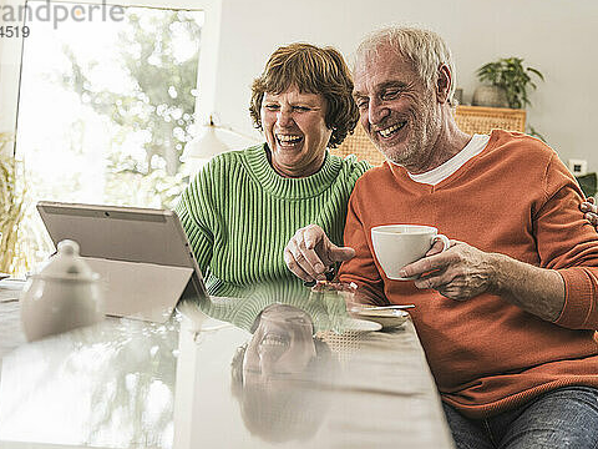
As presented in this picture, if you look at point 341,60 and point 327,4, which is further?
point 327,4

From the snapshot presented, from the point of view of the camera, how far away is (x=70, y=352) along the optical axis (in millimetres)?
730

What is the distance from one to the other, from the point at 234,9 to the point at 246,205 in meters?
3.14

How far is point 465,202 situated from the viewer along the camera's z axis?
4.83 ft

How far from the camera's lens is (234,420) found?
1.72ft

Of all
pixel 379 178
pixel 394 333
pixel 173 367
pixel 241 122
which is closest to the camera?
pixel 173 367

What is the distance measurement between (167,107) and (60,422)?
457 centimetres

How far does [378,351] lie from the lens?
34.3 inches

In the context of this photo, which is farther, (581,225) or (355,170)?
(355,170)

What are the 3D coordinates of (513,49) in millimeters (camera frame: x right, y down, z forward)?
(1239, -1009, 4568)

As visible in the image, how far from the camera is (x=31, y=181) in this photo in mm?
4876

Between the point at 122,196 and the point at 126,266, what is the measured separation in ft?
12.4

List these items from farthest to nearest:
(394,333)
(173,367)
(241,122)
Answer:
(241,122), (394,333), (173,367)

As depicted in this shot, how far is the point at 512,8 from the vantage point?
15.1 ft

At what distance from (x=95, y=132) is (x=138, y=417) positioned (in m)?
4.60

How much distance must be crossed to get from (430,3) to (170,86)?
165cm

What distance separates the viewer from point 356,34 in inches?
183

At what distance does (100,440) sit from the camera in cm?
46

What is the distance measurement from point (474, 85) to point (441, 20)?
43 cm

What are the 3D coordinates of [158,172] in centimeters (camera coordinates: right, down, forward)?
(-86, -32, 493)

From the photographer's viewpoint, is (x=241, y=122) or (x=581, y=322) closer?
(x=581, y=322)

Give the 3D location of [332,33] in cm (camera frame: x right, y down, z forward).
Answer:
(19, -111, 463)

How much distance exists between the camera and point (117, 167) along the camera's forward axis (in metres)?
4.92
